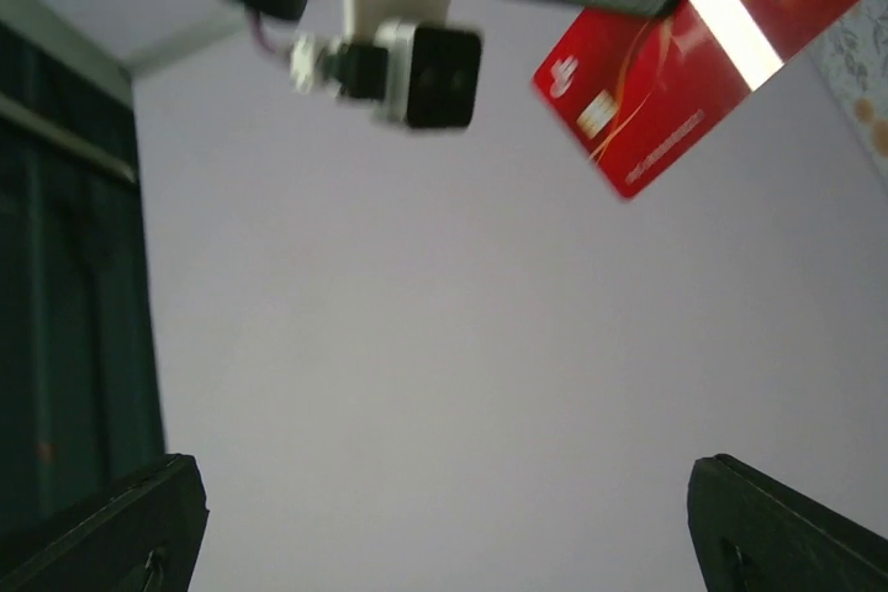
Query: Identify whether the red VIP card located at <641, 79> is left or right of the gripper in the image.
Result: right
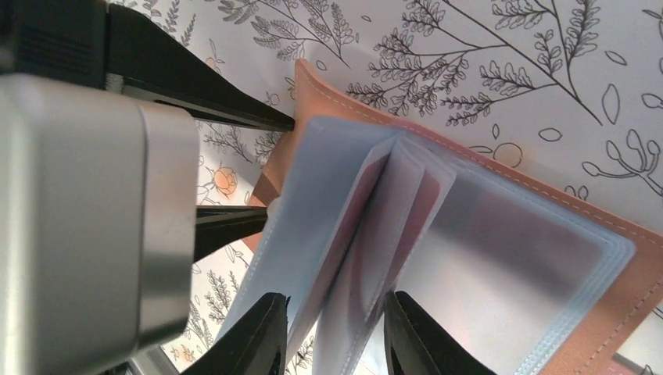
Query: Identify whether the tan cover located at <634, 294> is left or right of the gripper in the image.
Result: right
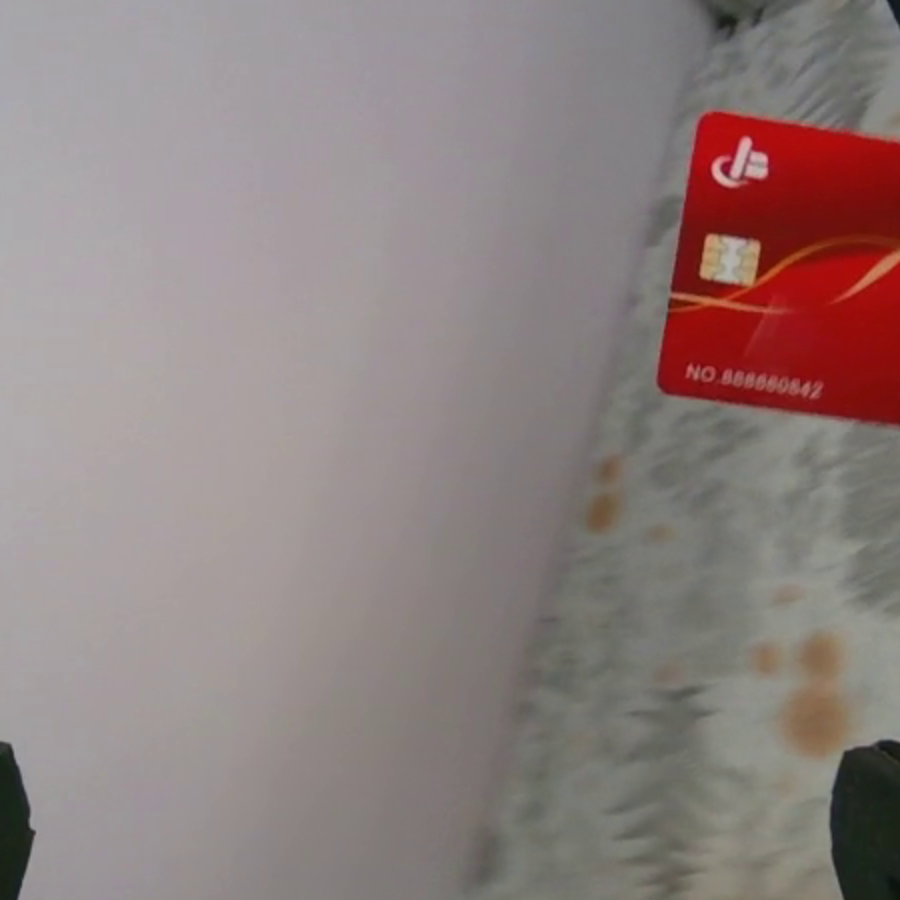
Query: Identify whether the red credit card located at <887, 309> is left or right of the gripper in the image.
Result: right
